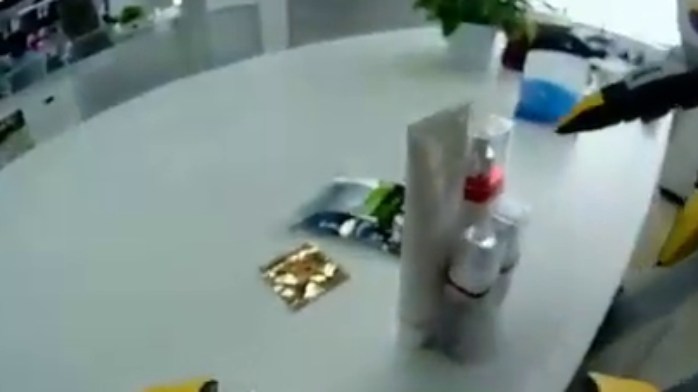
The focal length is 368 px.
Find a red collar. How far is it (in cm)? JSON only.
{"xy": [487, 173], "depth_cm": 23.1}
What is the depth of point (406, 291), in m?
0.24
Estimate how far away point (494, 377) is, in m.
0.26
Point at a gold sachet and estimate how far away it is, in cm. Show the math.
Pixel: (301, 275)
Edge pixels: (275, 292), (329, 256)
Size in the image = sqrt((329 - 275)**2 + (292 - 256)**2) = 65 px
Actual size ~ 6.3 cm
Depth = focal length * actual size / size in the image = 368 * 6.3 / 65 = 35.7 cm
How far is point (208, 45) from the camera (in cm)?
156.1
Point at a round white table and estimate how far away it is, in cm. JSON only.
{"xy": [144, 216], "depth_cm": 40.3}
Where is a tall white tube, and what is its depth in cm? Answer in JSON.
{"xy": [431, 216], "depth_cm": 19.4}
